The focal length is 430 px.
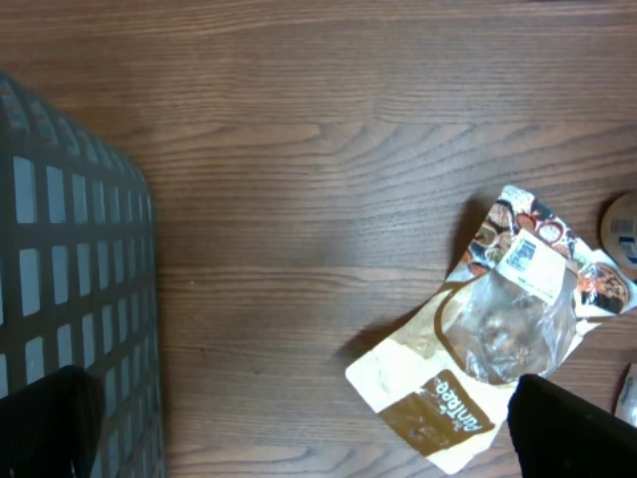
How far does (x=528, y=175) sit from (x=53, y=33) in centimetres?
43.3

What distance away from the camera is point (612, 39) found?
1.208 feet

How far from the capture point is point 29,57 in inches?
14.59

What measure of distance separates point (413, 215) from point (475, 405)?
159 millimetres

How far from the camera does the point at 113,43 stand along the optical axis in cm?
37.0

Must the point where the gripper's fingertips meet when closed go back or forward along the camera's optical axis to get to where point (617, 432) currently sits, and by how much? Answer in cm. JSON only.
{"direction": "back", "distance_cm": 2.6}

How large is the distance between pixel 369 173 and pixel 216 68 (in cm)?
16.1

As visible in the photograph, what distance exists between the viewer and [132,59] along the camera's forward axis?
370mm

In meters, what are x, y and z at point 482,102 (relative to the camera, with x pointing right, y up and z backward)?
(0.139, 0.115, -0.371)

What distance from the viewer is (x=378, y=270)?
1.235 feet

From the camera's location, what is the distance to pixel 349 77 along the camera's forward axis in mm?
370

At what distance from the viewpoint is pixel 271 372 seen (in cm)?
38.1

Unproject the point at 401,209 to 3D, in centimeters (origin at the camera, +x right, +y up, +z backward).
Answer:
(7.1, 2.6, -37.4)

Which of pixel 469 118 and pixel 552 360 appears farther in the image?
pixel 469 118

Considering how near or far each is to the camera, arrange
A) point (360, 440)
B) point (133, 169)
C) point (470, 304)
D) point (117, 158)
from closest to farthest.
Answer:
point (117, 158)
point (133, 169)
point (470, 304)
point (360, 440)

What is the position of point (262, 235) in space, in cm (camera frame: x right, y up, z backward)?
(-5.0, 0.3, -37.6)

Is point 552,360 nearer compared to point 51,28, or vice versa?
point 552,360

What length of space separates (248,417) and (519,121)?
0.349m

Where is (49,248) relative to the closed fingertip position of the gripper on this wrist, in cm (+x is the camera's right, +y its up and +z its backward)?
(-10.7, 3.0, -7.9)

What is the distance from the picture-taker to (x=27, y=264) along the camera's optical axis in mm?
156

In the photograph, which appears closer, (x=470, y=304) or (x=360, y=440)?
(x=470, y=304)

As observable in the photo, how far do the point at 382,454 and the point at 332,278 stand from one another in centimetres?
16.4

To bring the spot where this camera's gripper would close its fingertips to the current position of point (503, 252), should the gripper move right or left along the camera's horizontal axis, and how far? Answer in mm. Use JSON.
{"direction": "right", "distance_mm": 144}

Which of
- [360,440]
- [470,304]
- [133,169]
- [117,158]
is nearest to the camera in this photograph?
[117,158]

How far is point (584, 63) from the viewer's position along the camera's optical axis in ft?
1.211

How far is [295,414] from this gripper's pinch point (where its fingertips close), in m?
0.313

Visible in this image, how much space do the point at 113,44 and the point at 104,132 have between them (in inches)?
3.04
